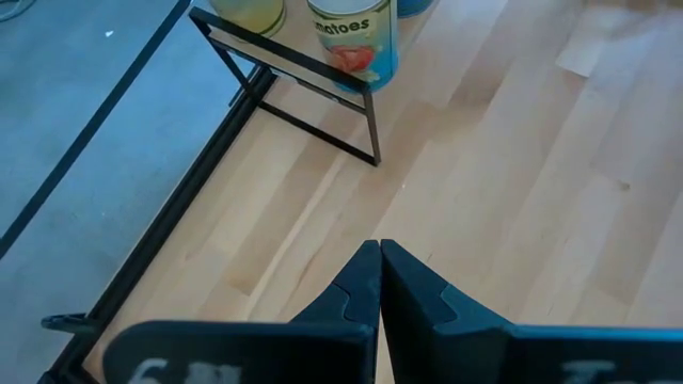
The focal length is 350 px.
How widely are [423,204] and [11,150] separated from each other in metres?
2.087

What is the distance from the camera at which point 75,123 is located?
1.622 meters

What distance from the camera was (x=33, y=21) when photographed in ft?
6.036

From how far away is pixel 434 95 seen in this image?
1.540ft

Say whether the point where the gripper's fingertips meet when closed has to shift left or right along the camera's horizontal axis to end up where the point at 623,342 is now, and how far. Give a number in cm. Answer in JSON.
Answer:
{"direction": "right", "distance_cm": 1.8}

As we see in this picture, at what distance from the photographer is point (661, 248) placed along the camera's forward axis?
38.0 centimetres

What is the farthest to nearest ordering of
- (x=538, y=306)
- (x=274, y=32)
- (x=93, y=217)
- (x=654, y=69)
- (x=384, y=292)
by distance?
1. (x=93, y=217)
2. (x=654, y=69)
3. (x=538, y=306)
4. (x=274, y=32)
5. (x=384, y=292)

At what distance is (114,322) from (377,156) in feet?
1.344

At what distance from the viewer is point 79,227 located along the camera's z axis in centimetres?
146.8

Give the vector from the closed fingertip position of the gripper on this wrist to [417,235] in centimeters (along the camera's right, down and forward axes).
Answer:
(8.0, 3.0, 31.5)

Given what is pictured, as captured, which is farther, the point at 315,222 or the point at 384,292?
the point at 315,222

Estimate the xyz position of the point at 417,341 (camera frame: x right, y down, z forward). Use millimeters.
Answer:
(14, 28, 66)

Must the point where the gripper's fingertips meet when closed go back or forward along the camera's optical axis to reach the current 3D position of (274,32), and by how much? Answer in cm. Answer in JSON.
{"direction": "forward", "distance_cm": 24.0}

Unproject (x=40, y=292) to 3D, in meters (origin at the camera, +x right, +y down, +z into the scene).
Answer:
(-1.260, 0.403, 1.415)

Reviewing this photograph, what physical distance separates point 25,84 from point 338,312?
7.859ft

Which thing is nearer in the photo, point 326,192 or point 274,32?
point 274,32

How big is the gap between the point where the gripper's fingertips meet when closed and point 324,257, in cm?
33.3

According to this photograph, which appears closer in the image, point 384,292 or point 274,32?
point 384,292

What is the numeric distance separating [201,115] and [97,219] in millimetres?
624

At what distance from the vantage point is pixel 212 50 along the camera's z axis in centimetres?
160.5

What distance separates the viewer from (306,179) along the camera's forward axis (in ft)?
1.530

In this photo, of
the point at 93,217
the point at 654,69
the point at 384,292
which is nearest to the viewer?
the point at 384,292

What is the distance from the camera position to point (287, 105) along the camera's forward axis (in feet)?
1.646

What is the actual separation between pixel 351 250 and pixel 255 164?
181 mm

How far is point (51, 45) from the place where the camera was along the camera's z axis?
69.94 inches

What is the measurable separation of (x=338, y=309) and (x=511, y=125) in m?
0.451

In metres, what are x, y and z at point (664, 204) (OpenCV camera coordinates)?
(0.366, 0.010, 0.391)
